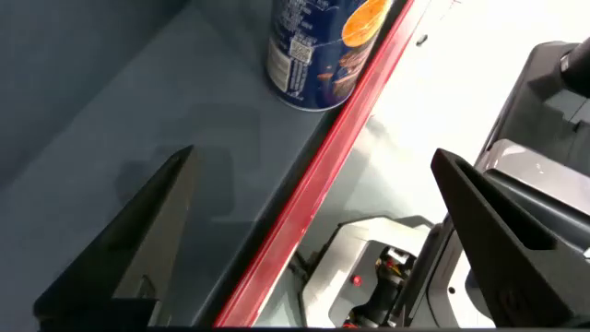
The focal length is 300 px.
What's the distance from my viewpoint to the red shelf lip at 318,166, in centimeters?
The depth is 20.2 centimeters.

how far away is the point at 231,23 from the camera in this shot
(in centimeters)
Approximately 23.0 centimeters.

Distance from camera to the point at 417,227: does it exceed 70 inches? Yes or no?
No

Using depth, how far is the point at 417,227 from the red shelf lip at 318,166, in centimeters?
That's roughly 88.3 centimeters.

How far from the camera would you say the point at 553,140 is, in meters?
The depth is 0.389 meters.

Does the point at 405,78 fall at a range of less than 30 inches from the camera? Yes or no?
No

